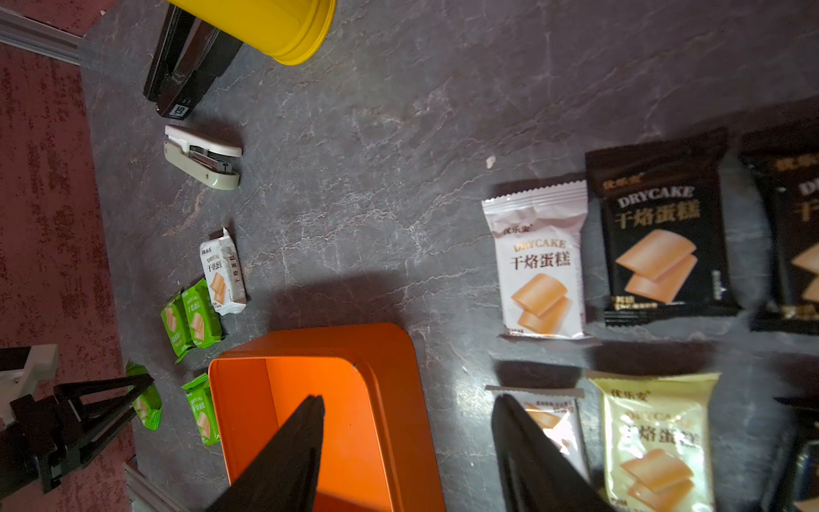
[INFO] jaw alignment to the black packet at pixel <655, 182>: right 11.9 cm / up 5.4 cm
[INFO] jaw alignment to the black stapler at pixel <194, 54>: left 20.9 cm / up 12.4 cm
[INFO] fingertip-to-white packet at pixel <217, 251> distance: 30.9 cm
